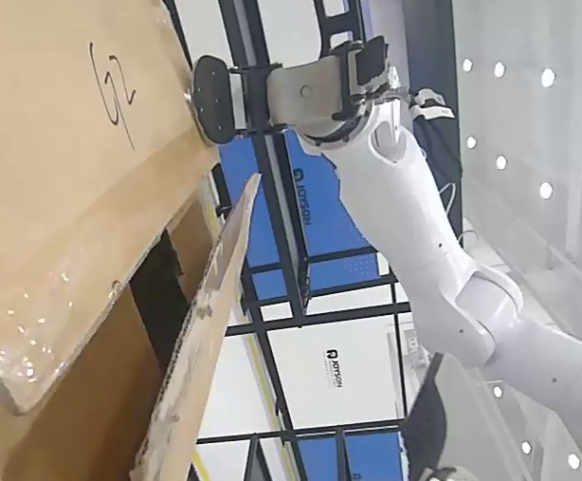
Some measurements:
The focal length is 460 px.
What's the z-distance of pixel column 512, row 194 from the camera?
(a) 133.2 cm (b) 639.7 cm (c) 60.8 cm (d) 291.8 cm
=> (b)
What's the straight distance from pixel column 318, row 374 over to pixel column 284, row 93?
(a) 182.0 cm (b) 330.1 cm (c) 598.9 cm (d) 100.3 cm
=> (b)
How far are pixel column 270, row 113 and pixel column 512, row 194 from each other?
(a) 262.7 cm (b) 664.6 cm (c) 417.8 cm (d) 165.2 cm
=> (b)
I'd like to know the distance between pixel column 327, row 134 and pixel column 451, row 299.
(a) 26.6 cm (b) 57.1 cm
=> (a)
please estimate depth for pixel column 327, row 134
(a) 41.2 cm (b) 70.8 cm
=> (a)
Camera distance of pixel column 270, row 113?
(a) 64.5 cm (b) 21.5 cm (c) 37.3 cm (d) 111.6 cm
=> (c)
